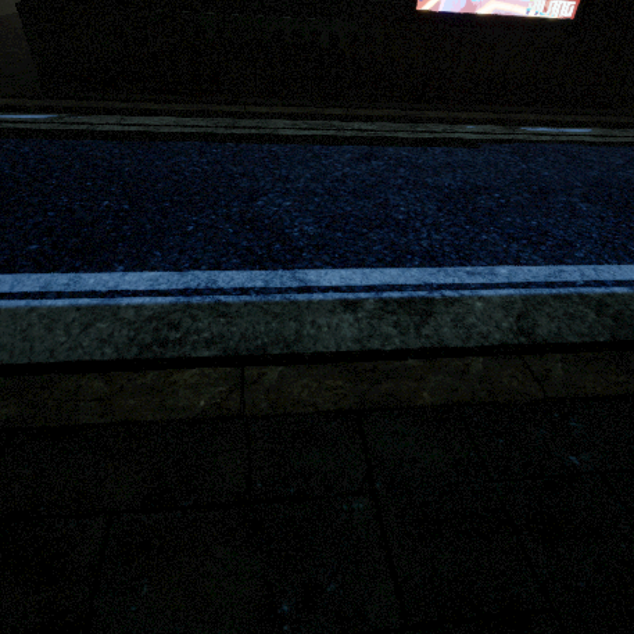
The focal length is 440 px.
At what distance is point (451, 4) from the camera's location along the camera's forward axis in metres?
5.64

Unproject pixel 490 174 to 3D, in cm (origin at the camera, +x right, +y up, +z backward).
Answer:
(155, 126, -415)

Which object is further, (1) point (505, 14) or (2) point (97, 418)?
(1) point (505, 14)

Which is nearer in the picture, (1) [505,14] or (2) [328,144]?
(2) [328,144]

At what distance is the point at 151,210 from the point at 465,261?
6.94 feet

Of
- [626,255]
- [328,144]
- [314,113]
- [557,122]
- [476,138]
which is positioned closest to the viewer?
[626,255]

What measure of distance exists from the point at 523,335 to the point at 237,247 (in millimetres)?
1694

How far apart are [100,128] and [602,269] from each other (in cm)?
462

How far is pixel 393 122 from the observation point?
18.4 ft

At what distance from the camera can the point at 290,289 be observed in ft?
7.95

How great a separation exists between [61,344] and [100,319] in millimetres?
207

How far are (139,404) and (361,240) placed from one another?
5.88 feet

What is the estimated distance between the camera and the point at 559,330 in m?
2.27

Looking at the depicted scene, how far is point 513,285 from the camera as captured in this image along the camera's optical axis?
8.45 feet

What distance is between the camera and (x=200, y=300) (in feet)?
7.52

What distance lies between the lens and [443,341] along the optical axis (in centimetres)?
216

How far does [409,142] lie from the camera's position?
191 inches

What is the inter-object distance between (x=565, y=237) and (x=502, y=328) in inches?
51.4

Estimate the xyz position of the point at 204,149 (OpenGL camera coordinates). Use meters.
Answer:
(-1.04, 1.52, -4.31)

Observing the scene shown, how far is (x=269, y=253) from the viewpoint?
2739 millimetres

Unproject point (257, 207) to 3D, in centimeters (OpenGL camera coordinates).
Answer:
(-43, 77, -329)

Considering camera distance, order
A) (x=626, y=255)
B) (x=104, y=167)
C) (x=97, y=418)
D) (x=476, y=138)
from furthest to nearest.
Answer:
(x=476, y=138), (x=104, y=167), (x=626, y=255), (x=97, y=418)

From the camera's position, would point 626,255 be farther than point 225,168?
No
